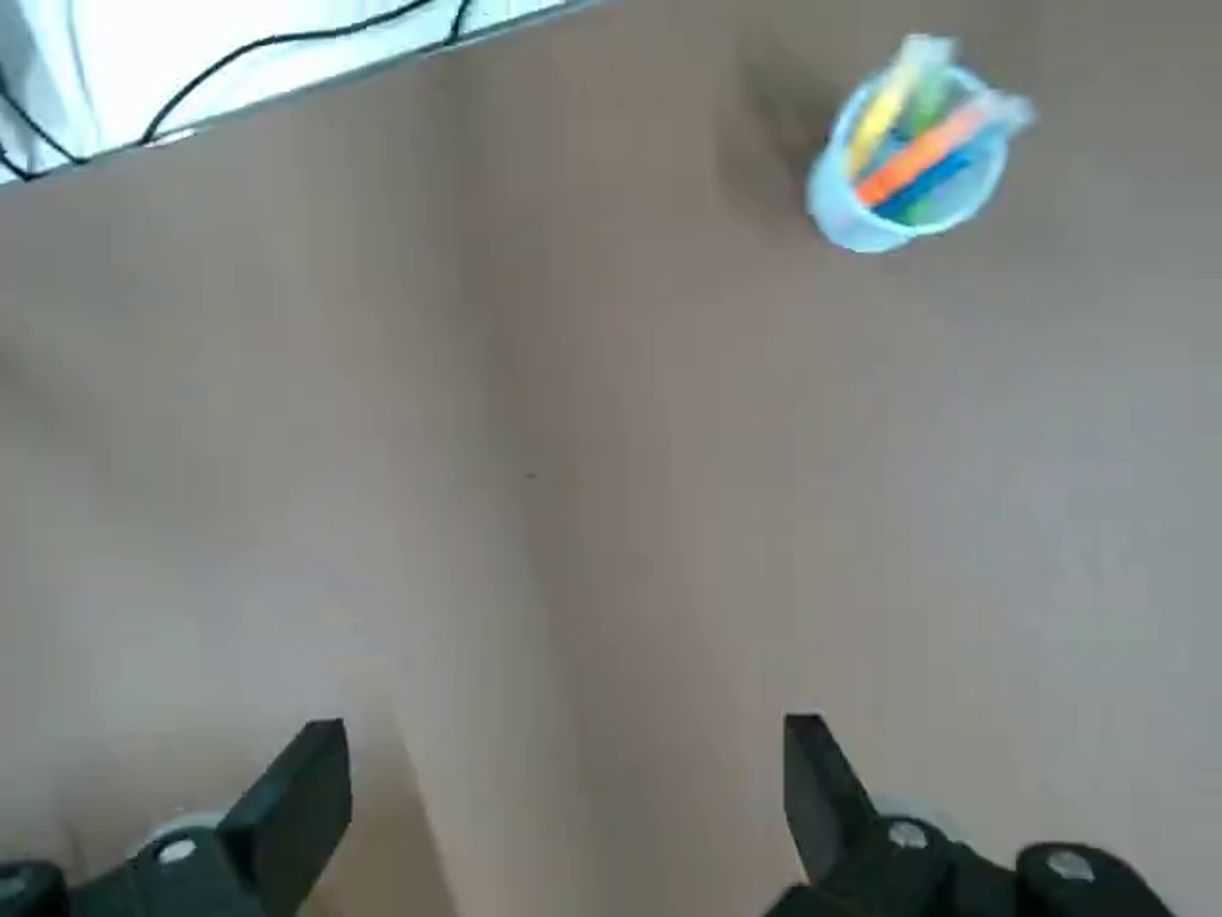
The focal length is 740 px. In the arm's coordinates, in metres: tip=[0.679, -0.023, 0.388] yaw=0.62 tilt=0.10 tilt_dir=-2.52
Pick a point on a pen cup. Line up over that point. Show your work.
Pen cup: at (907, 165)
Spot straight below the gripper: (656, 476)
Gap right in the picture ≈ 0.147 m
Gap up in the picture ≈ 0.190 m
Picture right, in the arm's axes = (cos(yaw), sin(yaw)) = (cos(0.62), sin(0.62)) = (0.814, 0.581)
Picture up, in the arm's axes = (-sin(yaw), cos(yaw)) = (-0.581, 0.814)
Move = gap right × picture right + gap up × picture up = 0.147 × (0.814, 0.581) + 0.190 × (-0.581, 0.814) = (0.009, 0.240) m
New position = tip + move = (0.679, -0.023) + (0.009, 0.240) = (0.688, 0.217) m
Length of the move = √(0.009² + 0.240²) = 0.240 m
Lined up before the move (within 0.02 m)? 0.240 ≥ 0.02, so no
